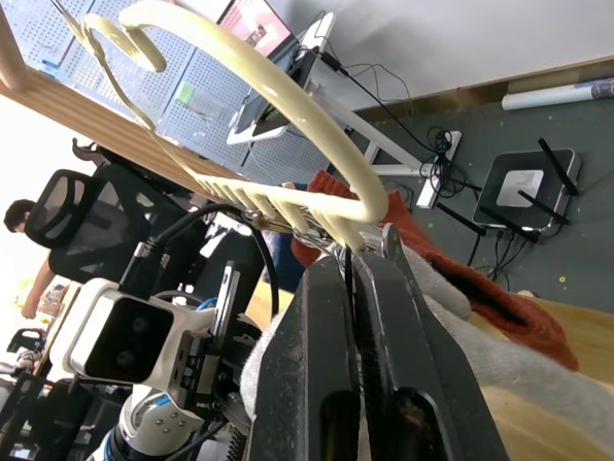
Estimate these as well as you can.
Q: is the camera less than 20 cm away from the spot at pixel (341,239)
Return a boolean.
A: true
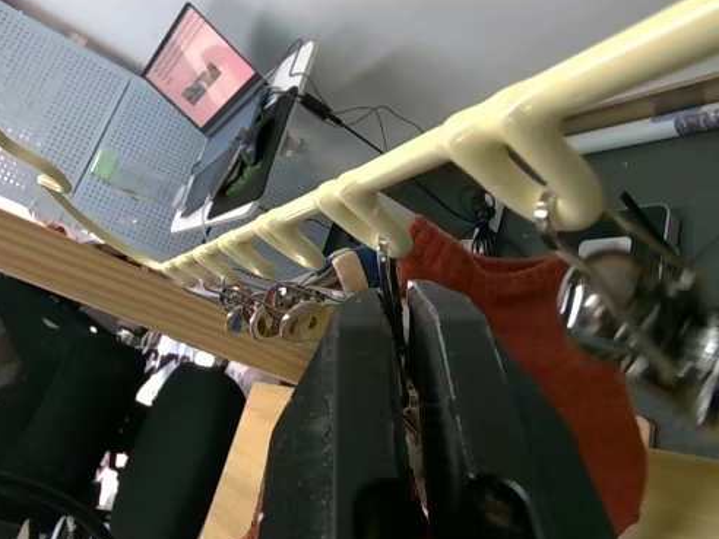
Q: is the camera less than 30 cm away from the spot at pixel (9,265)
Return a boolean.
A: false
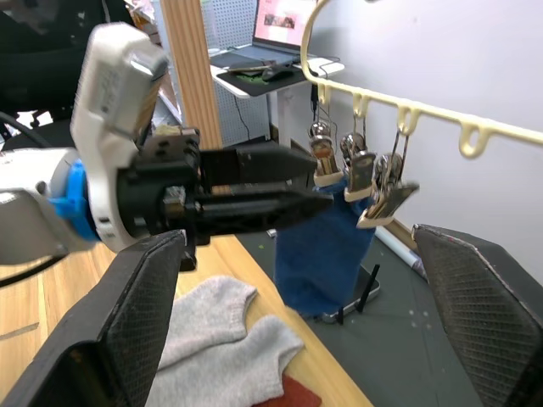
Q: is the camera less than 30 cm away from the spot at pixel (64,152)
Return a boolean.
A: true
